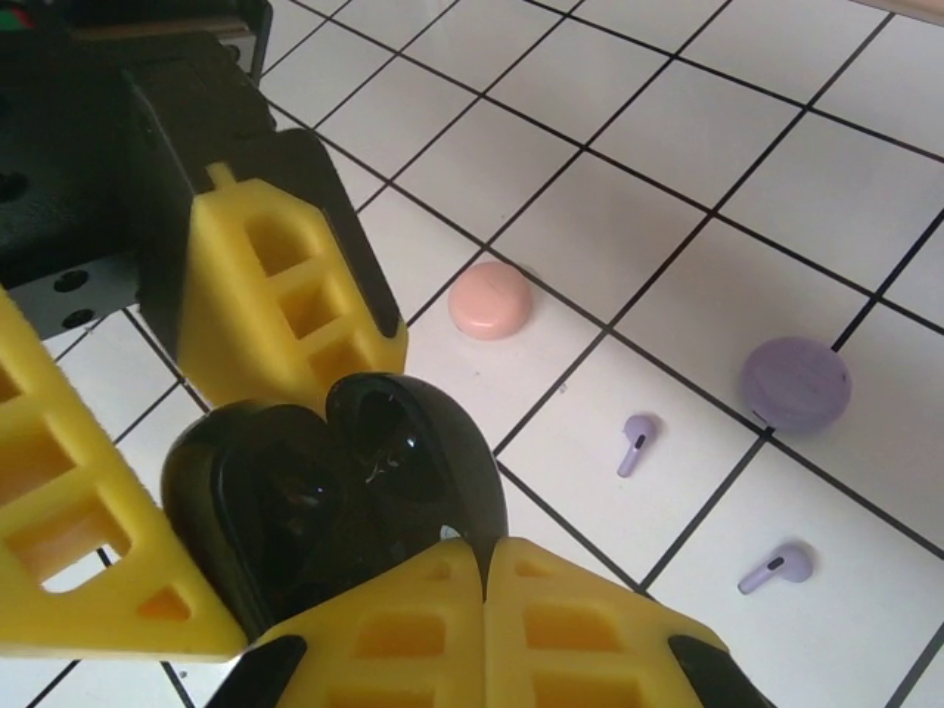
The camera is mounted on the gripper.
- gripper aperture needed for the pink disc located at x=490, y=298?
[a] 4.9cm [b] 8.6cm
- [a] 4.9cm
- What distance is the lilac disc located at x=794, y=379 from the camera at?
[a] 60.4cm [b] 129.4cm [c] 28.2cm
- [c] 28.2cm
